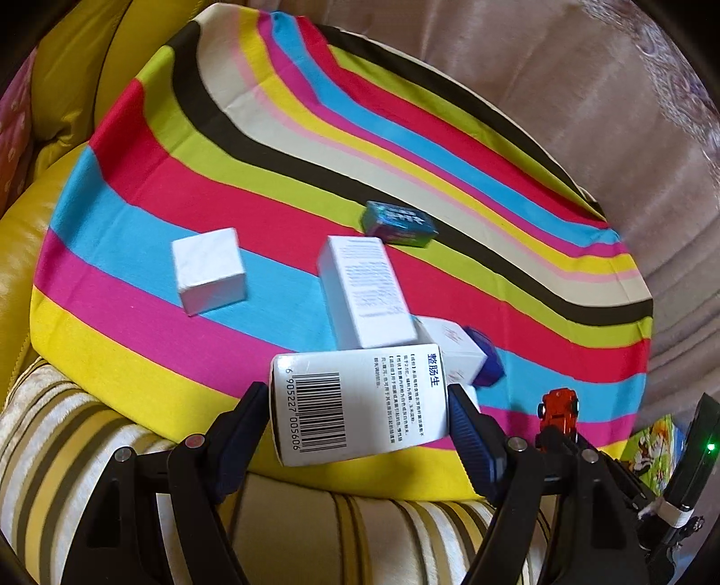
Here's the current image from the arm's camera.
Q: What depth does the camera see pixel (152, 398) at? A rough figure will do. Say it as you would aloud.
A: one hundred thirty millimetres
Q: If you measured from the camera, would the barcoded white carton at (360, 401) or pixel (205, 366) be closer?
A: the barcoded white carton at (360, 401)
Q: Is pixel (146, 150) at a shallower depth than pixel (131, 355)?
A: no
